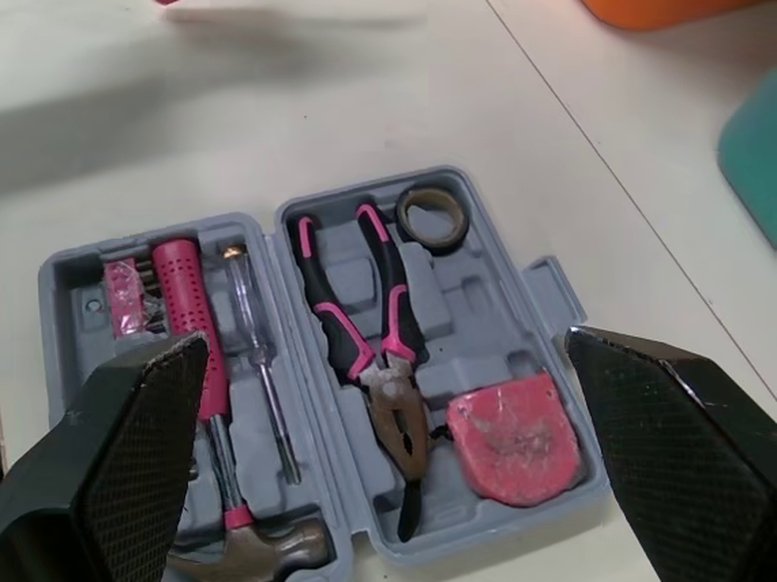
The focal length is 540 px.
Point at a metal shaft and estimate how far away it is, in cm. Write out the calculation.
Position in the image: (251, 320)
Endpoints: (233, 247), (292, 483)
Size in pixels = √((292 - 233)² + (483 - 247)²) = 243 px
Actual size ≈ 13.0 cm
Depth = focal length × actual size / size in pixels = 540 × 13.0 / 243 = 28.9 cm
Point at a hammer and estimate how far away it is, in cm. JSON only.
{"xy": [256, 562], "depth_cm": 22.9}
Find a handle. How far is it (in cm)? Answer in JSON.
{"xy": [351, 355], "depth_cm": 27.2}
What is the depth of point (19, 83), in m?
0.362
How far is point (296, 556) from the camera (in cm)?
23.0
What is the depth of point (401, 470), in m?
0.250
